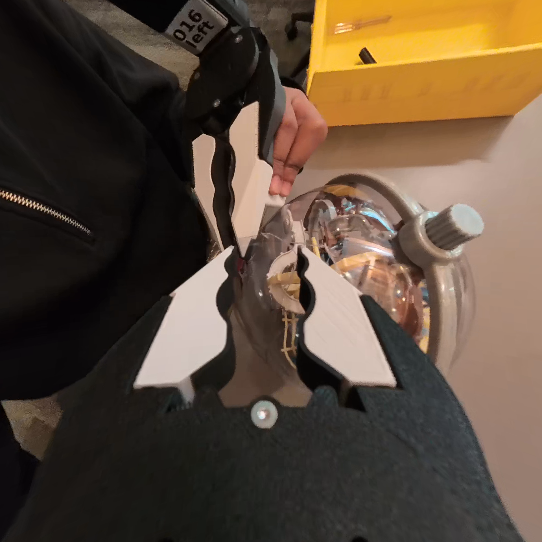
| the spot at (115, 354) distance from viewpoint | 7 cm |
| the spot at (151, 259) z distance from camera | 33 cm |
| the spot at (244, 30) vs the spot at (385, 134) nearer camera | The spot at (244, 30) |
| the spot at (464, 115) or the spot at (56, 388) in front | The spot at (56, 388) |
